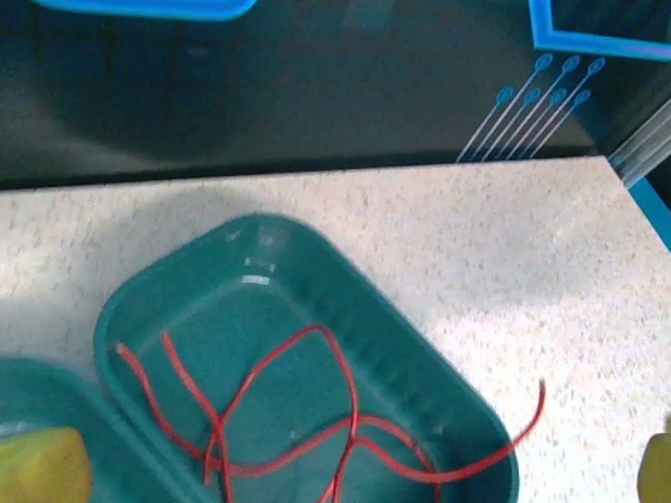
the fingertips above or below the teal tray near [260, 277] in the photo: below
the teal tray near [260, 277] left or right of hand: left
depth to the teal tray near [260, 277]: 0.402 m
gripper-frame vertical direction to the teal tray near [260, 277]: down
